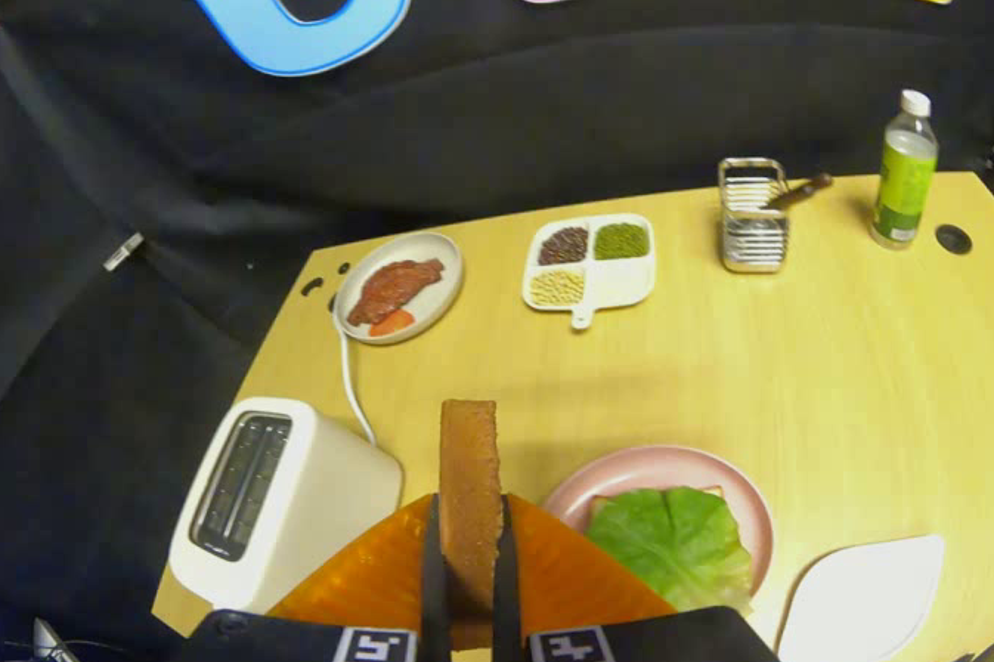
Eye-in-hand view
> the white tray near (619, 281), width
0.164 meters
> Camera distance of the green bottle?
0.384 meters
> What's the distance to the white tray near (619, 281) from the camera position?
0.536 meters
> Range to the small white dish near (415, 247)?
0.748 meters
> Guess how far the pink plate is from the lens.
0.366 meters
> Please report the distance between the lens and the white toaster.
0.322 meters
